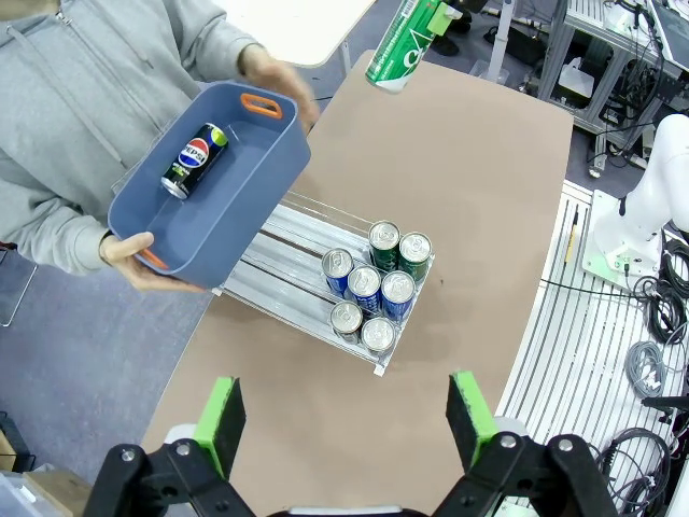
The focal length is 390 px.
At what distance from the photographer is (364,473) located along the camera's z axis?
620 mm

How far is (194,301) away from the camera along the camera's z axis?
68.10 inches

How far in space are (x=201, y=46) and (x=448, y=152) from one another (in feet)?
1.885

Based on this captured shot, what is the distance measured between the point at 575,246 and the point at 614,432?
475 millimetres

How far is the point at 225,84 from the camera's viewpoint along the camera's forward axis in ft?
1.860

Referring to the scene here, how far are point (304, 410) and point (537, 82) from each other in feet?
7.042

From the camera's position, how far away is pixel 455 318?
2.309ft

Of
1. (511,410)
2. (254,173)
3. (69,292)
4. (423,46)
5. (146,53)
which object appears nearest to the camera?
(423,46)

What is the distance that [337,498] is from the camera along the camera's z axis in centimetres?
60.7

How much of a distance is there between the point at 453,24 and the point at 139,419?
2979 mm

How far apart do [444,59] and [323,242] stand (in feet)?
6.408

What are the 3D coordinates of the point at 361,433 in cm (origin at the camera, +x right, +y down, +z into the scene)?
(2.6, 30.8, 64.8)

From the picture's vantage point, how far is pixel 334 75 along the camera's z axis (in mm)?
2167

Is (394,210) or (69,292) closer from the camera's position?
(394,210)

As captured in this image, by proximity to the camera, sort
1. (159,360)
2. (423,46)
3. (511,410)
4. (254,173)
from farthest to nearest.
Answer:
(159,360) → (511,410) → (254,173) → (423,46)

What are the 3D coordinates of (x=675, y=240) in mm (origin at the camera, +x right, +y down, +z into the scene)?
(936, -58, 816)

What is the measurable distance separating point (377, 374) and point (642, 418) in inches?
26.90

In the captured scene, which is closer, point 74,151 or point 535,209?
point 74,151

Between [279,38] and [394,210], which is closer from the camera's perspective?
[394,210]

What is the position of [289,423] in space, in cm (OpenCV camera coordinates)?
(-10.6, 29.8, 66.5)

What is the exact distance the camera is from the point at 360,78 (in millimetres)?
940

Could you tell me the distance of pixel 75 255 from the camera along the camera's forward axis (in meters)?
0.514

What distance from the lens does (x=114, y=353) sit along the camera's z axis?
166.5 centimetres
